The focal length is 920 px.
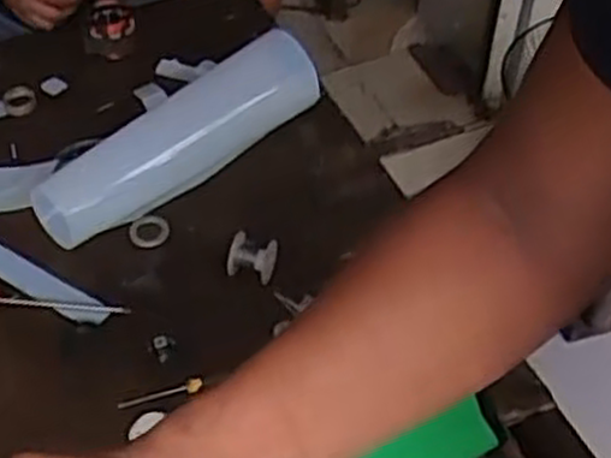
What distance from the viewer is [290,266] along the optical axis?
1.033 m

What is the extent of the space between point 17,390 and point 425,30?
1.467 m

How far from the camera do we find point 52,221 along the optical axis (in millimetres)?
1063

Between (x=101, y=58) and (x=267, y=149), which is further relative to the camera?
(x=101, y=58)

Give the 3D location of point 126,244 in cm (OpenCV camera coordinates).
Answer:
(-20.3, 1.8, 103.4)

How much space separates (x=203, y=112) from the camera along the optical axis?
1124mm

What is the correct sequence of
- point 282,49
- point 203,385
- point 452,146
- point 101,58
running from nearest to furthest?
point 203,385, point 282,49, point 101,58, point 452,146

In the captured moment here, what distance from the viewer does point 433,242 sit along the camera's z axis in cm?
44.2

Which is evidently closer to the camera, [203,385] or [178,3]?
[203,385]

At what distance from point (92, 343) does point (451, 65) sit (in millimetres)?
1273

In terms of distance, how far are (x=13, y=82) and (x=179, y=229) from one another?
0.389 metres

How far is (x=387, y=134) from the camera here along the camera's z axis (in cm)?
197.4

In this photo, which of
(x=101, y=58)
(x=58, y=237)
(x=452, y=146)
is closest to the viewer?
(x=58, y=237)

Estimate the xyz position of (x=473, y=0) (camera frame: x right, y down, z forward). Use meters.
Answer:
(0.347, -0.475, 1.949)

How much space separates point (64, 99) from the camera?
4.148 feet

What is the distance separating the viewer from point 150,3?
4.491 ft

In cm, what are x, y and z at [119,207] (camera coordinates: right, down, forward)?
(-22.4, -2.6, 109.5)

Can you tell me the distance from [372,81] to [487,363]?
1672 mm

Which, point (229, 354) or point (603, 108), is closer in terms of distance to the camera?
point (603, 108)

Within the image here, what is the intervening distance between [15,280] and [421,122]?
3.775ft

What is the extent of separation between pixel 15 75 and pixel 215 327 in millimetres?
522

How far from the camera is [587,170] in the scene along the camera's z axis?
406mm

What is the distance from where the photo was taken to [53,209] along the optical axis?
106.0 centimetres
